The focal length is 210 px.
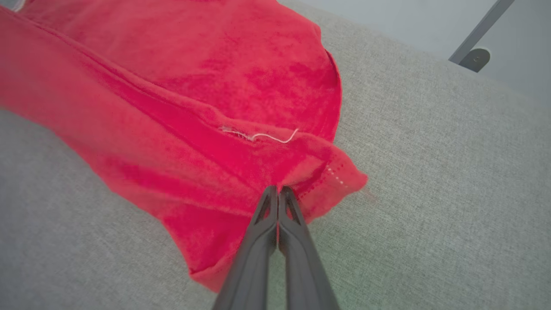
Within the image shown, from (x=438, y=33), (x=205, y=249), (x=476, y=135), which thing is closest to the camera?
(x=205, y=249)

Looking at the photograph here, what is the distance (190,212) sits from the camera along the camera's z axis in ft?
0.449

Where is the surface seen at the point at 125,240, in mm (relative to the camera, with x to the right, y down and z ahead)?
(-100, 57, 138)

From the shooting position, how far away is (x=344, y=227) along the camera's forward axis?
0.472 ft

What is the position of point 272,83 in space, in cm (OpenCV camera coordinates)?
(-0.3, -5.8, 17.4)

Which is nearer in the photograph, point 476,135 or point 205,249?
point 205,249

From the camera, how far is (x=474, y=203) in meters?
0.155

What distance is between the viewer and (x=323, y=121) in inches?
6.45

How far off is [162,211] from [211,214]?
0.033 meters

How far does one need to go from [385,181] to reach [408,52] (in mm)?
161

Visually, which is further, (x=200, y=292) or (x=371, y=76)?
(x=371, y=76)

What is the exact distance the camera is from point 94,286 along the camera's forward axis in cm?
13.0

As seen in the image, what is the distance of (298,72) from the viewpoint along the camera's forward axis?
0.176 meters

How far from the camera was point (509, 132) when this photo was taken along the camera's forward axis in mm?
187

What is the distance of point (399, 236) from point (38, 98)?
290 mm

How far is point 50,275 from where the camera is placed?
0.436 feet

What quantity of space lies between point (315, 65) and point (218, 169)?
4.55 inches

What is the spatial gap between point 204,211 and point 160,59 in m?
0.136

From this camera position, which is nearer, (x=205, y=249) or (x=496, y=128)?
(x=205, y=249)

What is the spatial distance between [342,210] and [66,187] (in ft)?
0.660

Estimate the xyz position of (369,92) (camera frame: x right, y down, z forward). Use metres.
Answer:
(0.084, -0.056, 0.191)

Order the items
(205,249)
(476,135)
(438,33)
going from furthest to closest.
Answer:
(438,33)
(476,135)
(205,249)

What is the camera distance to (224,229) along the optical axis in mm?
133
